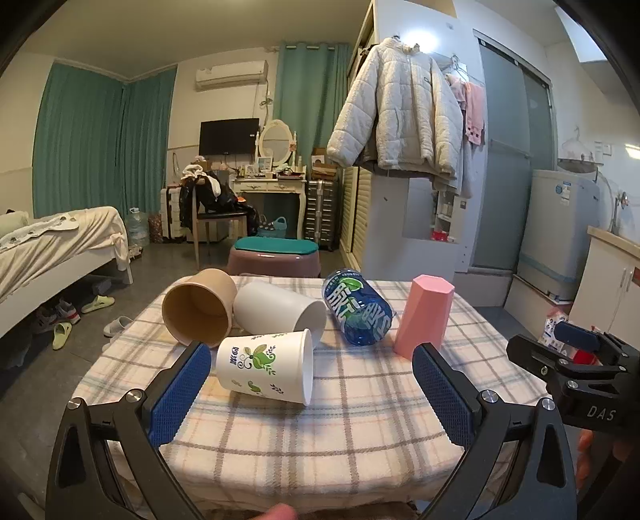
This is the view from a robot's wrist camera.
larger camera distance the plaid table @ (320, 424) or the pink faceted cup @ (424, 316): pink faceted cup
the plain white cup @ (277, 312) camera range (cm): 26.1
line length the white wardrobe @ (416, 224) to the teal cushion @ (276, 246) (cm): 98.3
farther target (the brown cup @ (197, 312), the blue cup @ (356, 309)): brown cup
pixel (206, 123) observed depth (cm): 233.7
